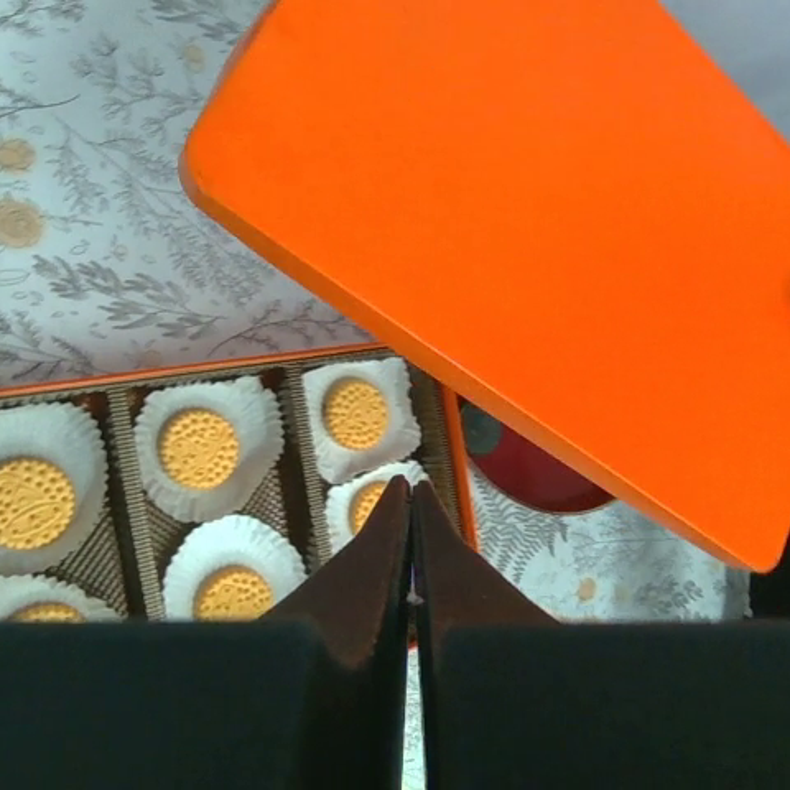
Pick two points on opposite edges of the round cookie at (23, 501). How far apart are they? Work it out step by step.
Physical span ≈ 4.8 cm
Edges: (23, 458), (23, 548)
Span in the image = 548 - 458 = 90 px
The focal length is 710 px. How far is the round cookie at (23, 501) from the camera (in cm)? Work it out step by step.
Distance = focal length × physical span / span in the image = 710 × 4.8 / 90 = 37.9 cm
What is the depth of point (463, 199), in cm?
25.3
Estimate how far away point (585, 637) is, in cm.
3.4
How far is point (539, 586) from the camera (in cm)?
59.8
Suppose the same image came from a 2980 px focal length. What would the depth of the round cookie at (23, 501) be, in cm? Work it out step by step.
Distance = focal length × physical span / span in the image = 2980 × 4.8 / 90 = 158.9 cm
